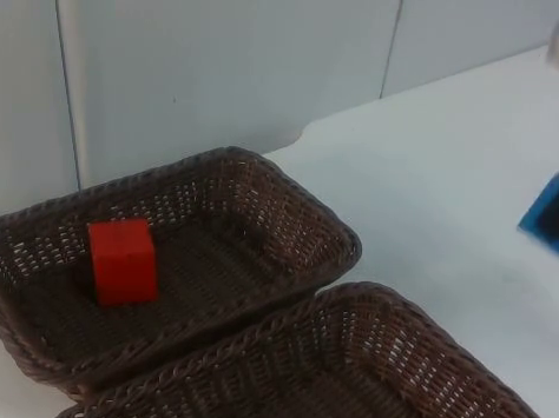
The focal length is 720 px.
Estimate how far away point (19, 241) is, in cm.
60.6
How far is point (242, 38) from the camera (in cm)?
71.9
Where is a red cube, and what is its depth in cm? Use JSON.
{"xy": [123, 247], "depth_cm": 57.6}
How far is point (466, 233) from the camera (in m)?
0.703
